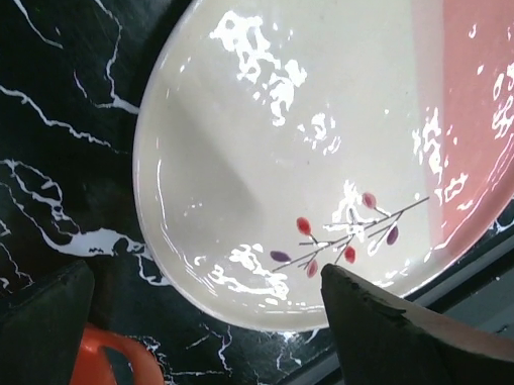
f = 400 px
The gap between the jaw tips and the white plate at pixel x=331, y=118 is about 9 cm.
